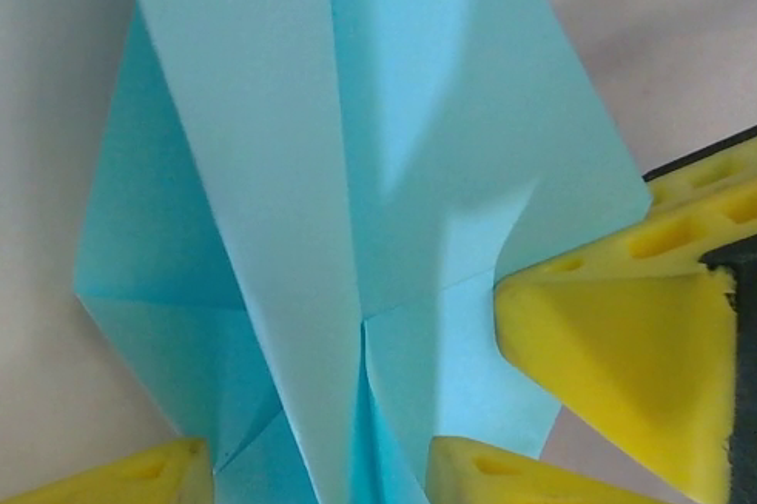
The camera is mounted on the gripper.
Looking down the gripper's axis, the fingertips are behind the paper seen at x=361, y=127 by 21mm.
